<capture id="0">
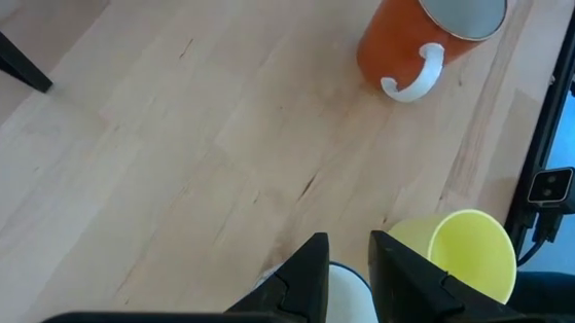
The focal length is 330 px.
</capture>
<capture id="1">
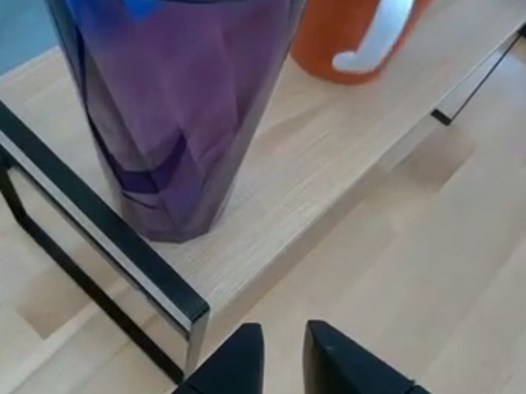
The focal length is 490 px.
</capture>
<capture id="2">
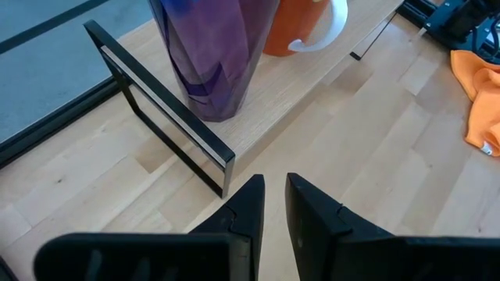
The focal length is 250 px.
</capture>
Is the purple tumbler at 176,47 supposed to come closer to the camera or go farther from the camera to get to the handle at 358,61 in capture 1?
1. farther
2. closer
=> 1
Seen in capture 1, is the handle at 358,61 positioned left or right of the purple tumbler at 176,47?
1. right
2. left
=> 1
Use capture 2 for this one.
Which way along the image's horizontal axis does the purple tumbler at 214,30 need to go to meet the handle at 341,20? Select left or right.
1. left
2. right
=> 2
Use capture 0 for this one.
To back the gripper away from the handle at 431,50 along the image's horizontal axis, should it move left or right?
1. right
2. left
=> 2
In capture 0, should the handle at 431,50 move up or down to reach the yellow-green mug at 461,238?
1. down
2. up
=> 1
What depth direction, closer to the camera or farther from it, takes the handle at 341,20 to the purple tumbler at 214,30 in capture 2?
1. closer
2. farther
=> 1
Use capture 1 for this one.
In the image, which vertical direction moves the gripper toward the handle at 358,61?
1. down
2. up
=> 2
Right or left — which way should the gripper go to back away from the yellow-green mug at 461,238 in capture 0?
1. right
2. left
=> 2
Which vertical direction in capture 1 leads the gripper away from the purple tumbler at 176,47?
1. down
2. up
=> 1
